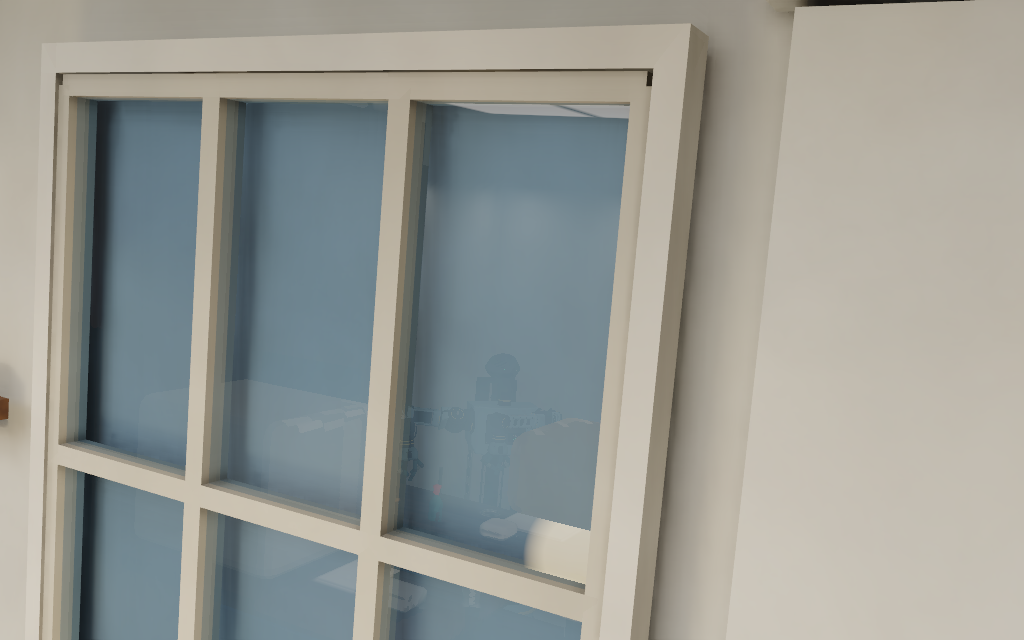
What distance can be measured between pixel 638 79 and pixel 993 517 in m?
0.62

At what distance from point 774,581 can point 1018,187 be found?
1.650ft

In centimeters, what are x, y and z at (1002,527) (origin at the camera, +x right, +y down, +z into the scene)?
(50.7, 21.5, 96.2)

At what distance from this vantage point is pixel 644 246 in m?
1.11

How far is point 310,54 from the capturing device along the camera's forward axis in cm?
133.4

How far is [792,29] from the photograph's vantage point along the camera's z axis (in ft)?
3.65

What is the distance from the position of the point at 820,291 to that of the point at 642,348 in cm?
21.3

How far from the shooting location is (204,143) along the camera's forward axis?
1453 mm

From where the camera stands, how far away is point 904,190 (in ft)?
3.25

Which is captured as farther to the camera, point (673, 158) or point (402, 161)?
point (402, 161)

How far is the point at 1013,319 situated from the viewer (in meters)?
0.95

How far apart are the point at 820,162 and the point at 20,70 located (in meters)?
1.55

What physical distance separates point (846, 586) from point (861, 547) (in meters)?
0.05

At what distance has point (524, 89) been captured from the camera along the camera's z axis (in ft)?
3.87

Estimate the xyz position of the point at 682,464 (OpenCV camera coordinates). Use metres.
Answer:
(0.221, 0.188, 1.208)

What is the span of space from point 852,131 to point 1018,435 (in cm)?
36.0

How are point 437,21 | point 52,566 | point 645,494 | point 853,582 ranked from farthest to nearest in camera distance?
point 52,566, point 437,21, point 645,494, point 853,582

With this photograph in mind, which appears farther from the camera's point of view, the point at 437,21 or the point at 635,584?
the point at 437,21

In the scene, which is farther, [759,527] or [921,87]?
[759,527]

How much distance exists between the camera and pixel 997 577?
3.171ft

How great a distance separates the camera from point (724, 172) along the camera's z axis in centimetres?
116.2

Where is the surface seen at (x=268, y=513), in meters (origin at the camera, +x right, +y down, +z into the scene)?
(-0.374, 0.297, 1.429)

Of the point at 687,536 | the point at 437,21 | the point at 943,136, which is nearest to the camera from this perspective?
the point at 943,136
